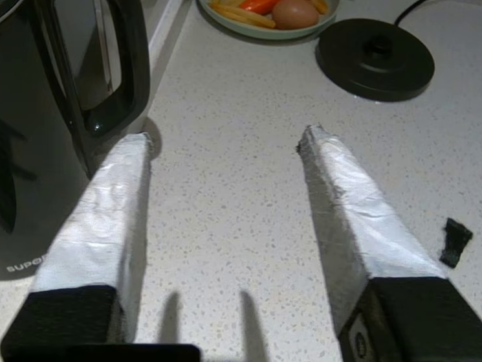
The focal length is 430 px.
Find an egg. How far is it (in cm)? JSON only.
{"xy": [295, 13], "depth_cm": 52.3}
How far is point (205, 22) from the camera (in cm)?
55.9
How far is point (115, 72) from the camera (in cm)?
38.2
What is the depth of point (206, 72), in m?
0.505
